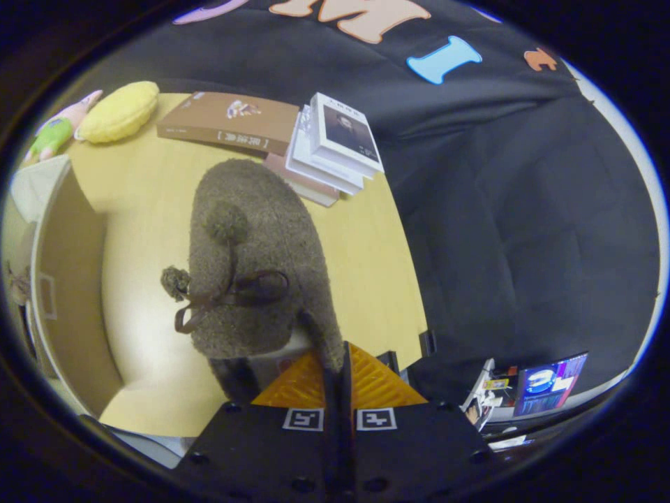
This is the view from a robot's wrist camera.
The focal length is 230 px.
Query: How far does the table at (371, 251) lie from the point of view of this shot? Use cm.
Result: About 50.3 cm.
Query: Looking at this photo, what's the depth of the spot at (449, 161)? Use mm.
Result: That's 858 mm.
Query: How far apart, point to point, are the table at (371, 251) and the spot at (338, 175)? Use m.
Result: Best guess: 0.202 m.
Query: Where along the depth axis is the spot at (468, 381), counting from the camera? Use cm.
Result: Around 86.8 cm.
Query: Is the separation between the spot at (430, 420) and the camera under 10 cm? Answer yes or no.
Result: yes
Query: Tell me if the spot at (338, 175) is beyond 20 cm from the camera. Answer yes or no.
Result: yes
